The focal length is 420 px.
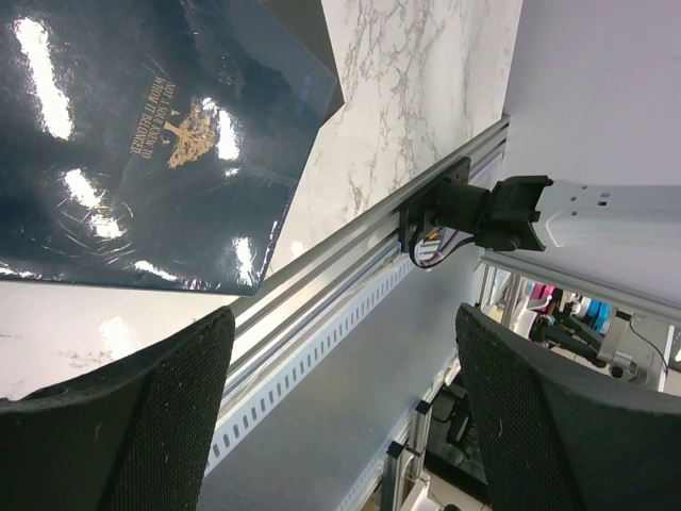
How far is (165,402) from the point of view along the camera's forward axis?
0.301ft

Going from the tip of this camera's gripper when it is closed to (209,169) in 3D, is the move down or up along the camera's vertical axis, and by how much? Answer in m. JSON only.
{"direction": "up", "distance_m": 0.062}

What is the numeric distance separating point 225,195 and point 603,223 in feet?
1.229

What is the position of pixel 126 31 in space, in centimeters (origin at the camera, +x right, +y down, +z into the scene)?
(-8.4, -8.6, 15.6)

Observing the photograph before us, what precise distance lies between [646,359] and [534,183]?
0.705 meters

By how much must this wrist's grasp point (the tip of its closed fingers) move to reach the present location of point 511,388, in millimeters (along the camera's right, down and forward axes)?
(39, 11, -55)

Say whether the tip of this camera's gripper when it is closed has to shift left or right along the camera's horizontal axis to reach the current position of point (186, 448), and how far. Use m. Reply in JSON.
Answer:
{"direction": "left", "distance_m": 0.038}

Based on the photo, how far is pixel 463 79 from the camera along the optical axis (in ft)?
1.744

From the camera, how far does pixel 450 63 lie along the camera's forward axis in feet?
1.598

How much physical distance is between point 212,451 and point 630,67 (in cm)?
75.9

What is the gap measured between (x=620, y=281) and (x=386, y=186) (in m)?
0.593

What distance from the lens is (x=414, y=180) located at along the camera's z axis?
51.4 centimetres

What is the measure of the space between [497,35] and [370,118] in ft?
1.080

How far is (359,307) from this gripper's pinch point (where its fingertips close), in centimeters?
33.7

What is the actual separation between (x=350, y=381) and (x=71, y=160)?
43.8 cm

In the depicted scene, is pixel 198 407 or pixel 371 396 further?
pixel 371 396

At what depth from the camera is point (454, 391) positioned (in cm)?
395.2

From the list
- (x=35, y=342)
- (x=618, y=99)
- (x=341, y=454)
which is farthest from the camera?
(x=618, y=99)

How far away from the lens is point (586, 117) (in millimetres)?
690

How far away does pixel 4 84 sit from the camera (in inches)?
5.24

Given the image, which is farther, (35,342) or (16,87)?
(35,342)

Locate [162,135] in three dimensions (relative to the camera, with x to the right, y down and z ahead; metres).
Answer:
(-0.081, -0.053, 0.182)

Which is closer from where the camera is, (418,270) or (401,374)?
(418,270)

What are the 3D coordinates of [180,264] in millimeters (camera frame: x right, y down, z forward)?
(-86, 4, 214)

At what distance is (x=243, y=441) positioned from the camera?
0.375 m

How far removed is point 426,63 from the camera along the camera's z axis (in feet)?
1.436

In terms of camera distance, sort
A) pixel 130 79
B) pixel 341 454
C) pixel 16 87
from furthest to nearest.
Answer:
1. pixel 341 454
2. pixel 130 79
3. pixel 16 87
